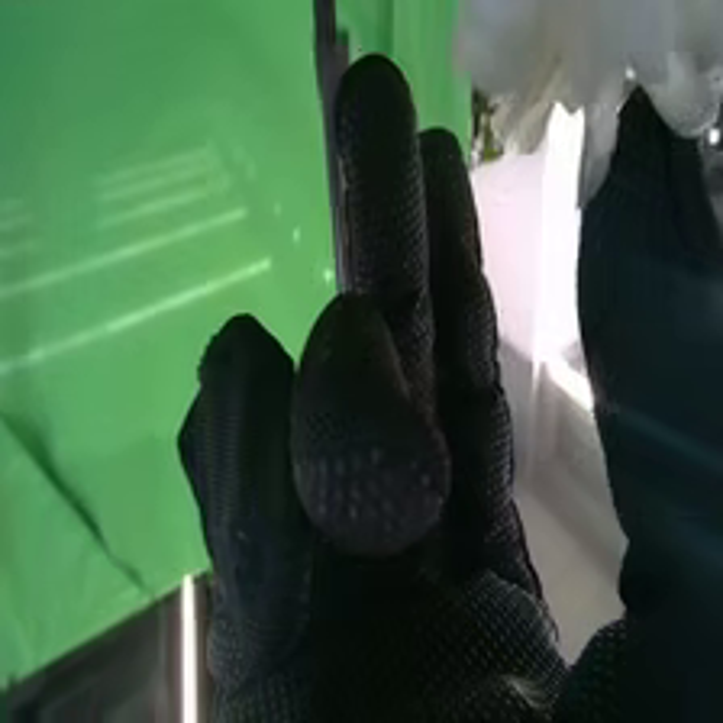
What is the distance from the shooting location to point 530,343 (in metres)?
3.175

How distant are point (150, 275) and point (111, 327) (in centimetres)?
14.7

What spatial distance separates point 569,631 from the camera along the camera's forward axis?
117.21 inches

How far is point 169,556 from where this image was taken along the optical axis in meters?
1.362

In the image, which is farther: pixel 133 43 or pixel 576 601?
pixel 576 601

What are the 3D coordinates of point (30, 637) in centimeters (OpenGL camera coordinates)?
(-111.0, -52.1, -120.3)

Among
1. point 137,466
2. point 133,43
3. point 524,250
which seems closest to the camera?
point 133,43

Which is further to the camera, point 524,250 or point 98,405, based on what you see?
point 524,250

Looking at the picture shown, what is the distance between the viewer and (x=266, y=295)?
124.1 cm

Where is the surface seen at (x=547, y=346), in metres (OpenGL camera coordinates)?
(1.610, 0.058, -3.210)

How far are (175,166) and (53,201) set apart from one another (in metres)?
0.308

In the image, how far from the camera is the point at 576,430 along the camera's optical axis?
137.96 inches

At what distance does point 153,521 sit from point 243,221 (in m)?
0.704

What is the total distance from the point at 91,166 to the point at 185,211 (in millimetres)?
234

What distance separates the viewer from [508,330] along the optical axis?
3288 millimetres

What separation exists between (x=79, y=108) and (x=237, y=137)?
0.389 m

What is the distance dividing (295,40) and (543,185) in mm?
2333

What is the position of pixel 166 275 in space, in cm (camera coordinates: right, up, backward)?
(-61.2, 14.3, -111.7)

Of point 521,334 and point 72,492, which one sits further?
point 521,334

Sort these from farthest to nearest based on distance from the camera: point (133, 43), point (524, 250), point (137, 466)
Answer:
point (524, 250)
point (137, 466)
point (133, 43)

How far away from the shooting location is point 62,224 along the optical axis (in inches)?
38.83

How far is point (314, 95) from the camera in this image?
1.125 meters

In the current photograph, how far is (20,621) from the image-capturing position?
3.871 feet
